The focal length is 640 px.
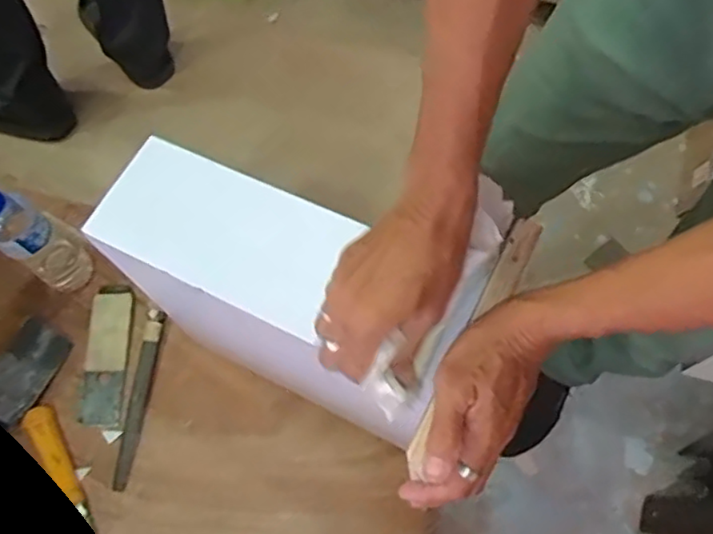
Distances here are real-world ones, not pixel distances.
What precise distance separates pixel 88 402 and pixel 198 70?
34.30 inches

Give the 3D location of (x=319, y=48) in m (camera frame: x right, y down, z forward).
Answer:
(-0.085, -0.504, 1.470)

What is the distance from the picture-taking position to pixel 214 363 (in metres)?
0.816

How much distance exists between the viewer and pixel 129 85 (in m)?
1.387

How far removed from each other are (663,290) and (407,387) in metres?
0.178

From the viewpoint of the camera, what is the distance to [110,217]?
53.7 cm

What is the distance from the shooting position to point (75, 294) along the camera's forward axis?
2.759 feet

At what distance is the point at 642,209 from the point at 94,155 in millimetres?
1144

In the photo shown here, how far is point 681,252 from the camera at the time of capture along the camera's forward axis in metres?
0.333

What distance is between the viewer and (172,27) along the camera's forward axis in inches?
56.11

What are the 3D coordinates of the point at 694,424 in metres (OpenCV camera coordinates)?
(0.617, 0.287, 1.164)

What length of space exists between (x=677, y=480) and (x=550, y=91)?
2.860ft

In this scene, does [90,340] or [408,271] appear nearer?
[408,271]

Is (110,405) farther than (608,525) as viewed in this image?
No

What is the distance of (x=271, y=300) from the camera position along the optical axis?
0.501 m

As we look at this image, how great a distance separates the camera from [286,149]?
1.347 meters

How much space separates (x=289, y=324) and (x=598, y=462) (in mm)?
854

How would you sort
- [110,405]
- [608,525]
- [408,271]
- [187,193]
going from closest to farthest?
[408,271], [187,193], [110,405], [608,525]

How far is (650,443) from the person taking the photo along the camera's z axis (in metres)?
1.148

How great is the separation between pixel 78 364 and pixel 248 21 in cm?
97.6

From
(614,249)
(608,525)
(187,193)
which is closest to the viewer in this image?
(187,193)

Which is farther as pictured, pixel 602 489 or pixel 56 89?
pixel 56 89

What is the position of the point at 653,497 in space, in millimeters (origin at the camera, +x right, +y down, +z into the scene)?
(522, 406, 1123)
